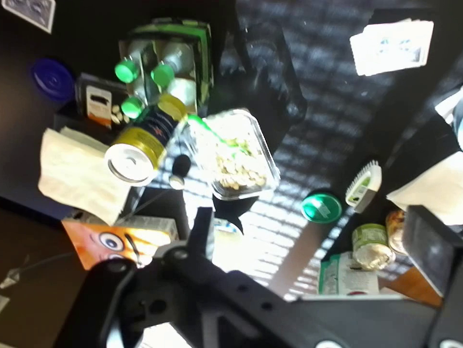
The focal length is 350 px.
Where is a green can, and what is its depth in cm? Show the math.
Position in the image: (371, 246)
Opposite edges: (362, 225), (379, 270)
Size in the image = √((379 - 362)² + (270 - 225)²) = 48 px
True size ≈ 10.7 cm
Distance = focal length · true size / size in the image = 350 · 10.7 / 48 = 78.0 cm
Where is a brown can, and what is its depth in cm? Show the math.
Position in the image: (395, 230)
Opposite edges: (394, 211), (396, 252)
Size in the image = √((396 - 394)² + (252 - 211)²) = 41 px
True size ≈ 8.8 cm
Distance = focal length · true size / size in the image = 350 · 8.8 / 41 = 75.1 cm
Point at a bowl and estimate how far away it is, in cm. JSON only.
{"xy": [227, 241], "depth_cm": 84.8}
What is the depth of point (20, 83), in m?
0.729
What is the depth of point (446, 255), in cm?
12.7
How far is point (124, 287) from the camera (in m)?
0.099
